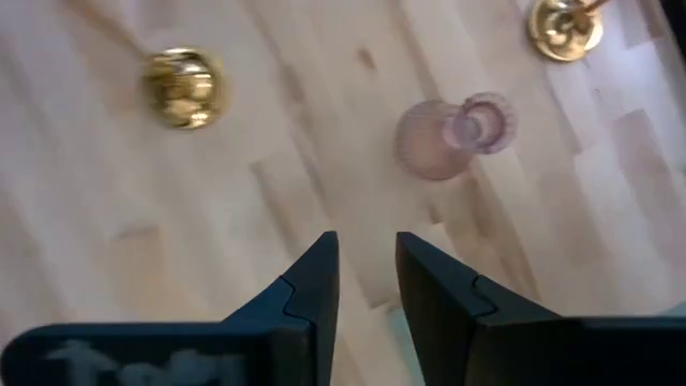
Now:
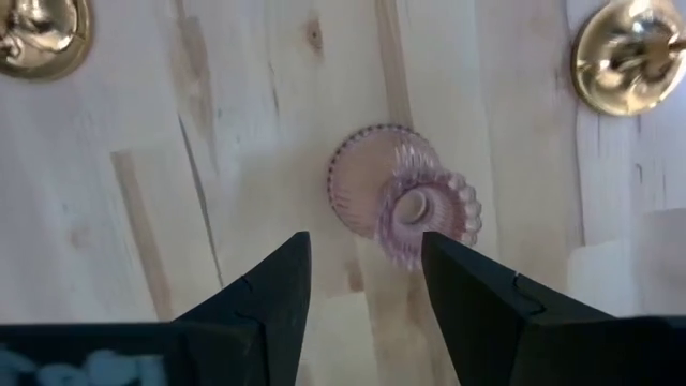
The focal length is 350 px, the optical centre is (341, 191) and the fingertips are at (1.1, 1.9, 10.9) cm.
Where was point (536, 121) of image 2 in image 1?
[520, 78]
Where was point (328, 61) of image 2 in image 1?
[378, 71]
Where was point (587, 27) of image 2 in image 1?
[532, 13]
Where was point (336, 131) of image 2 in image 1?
[393, 115]
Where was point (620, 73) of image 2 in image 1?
[563, 33]
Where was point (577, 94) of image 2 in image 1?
[541, 55]
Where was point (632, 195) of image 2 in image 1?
[598, 110]
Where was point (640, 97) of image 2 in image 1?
[580, 43]
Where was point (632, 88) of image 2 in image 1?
[574, 40]
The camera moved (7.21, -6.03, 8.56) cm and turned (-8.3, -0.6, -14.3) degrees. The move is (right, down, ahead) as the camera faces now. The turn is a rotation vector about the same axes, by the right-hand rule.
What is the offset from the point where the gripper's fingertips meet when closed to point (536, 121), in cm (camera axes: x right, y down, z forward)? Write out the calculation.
Same point in image 1: (520, 78)
Lens distortion: small
With the camera's turn undone = (520, 78) rotated by (8.3, 0.6, 14.3) degrees = (564, 71)
Parallax in y = 71 - 121 = -50 px
Pixels from centre = 71 - 191 = -120 px
Depth = (focal length * move down - pixels from centre * move ahead) / parallax = (350 * (-6.03) - (-120) * 8.56) / (-50) = (-2110.5 - (-1027.2)) / (-50) = -1083.3 / (-50) = 21.7 cm
Right of the camera = (x - centre x) * depth / focal length = (536 - 341) * 21.7 / 350 = 12.1 cm
Down from the camera = (y - centre y) * depth / focal length = (121 - 191) * 21.7 / 350 = -4.3 cm
Offset = (right, down, depth) - fingertips = (12.1, -4.3, 21.7) - (1.1, 1.9, 10.9) = (11.0, -6.2, 10.8) cm
Between the fingers? no
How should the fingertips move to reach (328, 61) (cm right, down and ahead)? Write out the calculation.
Same point in image 1: (378, 71)
Lens distortion: small
With the camera's turn undone = (378, 71) rotated by (8.3, 0.6, 14.3) degrees = (421, 26)
Parallax in x = 421 - 328 = 93 px
Pixels from centre = 421 - 341 = 80 px
Depth = (focal length * move right - pixels from centre * move ahead) / parallax = (350 * 7.21 - 80 * 8.56) / 93 = (2523.5 - 684.8) / 93 = 1838.7 / 93 = 19.8 cm
Right of the camera = (x - centre x) * depth / focal length = (328 - 341) * 19.8 / 350 = -0.7 cm
Down from the camera = (y - centre y) * depth / focal length = (61 - 191) * 19.8 / 350 = -7.4 cm
Offset = (right, down, depth) - fingertips = (-0.7, -7.4, 19.8) - (1.1, 1.9, 10.9) = (-1.8, -9.3, 8.9) cm
Between the fingers? no
